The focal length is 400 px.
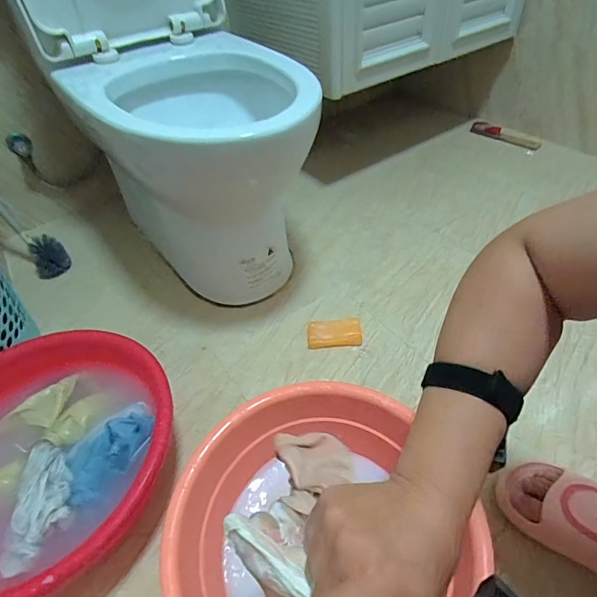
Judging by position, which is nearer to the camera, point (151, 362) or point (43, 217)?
point (151, 362)

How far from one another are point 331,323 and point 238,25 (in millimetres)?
813

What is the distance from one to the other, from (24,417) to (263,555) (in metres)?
0.490

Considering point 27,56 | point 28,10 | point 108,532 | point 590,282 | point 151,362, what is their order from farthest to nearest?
1. point 27,56
2. point 28,10
3. point 151,362
4. point 108,532
5. point 590,282

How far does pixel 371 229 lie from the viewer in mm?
979

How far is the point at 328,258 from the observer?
36.07 inches

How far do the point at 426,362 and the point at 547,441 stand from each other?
0.210 meters

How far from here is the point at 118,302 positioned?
2.795 ft

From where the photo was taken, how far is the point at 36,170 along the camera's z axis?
98.6 centimetres

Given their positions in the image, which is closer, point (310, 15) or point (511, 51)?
point (310, 15)

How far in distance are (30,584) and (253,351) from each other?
433 millimetres

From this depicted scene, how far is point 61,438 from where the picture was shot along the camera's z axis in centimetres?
56.8

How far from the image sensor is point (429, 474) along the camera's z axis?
27.7 centimetres

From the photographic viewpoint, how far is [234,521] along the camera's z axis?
318mm

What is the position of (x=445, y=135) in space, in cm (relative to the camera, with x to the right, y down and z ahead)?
(44.9, -49.6, 122.6)

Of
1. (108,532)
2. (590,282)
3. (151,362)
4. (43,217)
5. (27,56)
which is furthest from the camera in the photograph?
(43,217)

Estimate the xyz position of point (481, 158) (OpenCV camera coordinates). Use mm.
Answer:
(522, -400, 1150)

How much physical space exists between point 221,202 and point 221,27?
1.334 ft

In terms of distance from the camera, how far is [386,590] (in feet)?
0.714

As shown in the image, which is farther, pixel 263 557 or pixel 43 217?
pixel 43 217

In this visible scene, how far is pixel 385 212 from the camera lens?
3.346 ft

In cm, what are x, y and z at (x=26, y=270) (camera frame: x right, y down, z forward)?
(-64.9, -6.6, 95.8)

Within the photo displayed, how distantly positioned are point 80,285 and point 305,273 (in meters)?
0.521
